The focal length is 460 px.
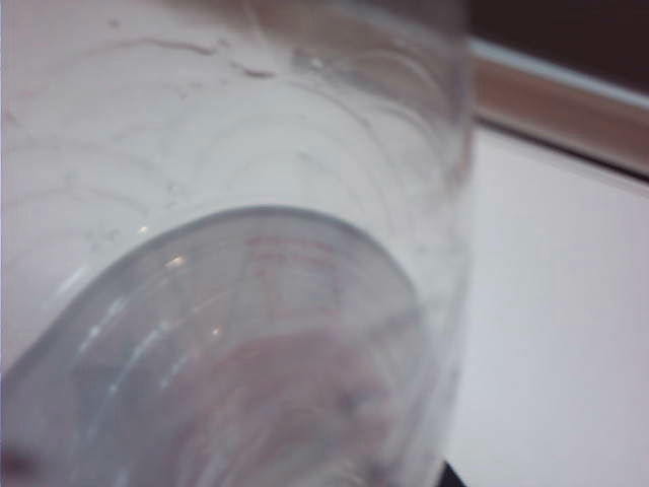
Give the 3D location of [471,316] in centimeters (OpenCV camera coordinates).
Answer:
(8.5, 4.5, 27.9)

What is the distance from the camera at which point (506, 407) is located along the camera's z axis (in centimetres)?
24.2

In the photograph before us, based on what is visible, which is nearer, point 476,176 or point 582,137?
point 476,176

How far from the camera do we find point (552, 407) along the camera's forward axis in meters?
0.244

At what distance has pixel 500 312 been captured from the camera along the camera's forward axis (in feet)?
0.927

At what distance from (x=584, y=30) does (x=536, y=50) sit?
51 mm

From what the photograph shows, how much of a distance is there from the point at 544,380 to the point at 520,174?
187 mm

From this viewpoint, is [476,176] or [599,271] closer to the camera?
[599,271]

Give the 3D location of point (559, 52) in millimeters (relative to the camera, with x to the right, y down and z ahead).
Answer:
(249, -207, 505)

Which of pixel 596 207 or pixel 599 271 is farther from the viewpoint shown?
pixel 596 207

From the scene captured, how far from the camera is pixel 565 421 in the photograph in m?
0.239

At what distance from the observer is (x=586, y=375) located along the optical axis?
0.849 feet

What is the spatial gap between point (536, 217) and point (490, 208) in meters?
0.035

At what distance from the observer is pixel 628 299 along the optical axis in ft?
0.988

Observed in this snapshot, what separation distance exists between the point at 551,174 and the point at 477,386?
0.219 metres

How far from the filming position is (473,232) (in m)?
0.328

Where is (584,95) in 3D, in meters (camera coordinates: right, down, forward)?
(0.266, -0.153, 0.484)

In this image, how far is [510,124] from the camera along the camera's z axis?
43.0 cm

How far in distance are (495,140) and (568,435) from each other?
259mm

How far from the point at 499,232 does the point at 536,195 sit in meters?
0.062

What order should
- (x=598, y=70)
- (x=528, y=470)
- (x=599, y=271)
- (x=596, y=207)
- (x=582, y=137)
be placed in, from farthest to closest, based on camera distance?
1. (x=598, y=70)
2. (x=582, y=137)
3. (x=596, y=207)
4. (x=599, y=271)
5. (x=528, y=470)

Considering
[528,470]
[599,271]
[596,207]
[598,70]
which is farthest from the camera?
[598,70]

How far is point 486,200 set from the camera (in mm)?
353
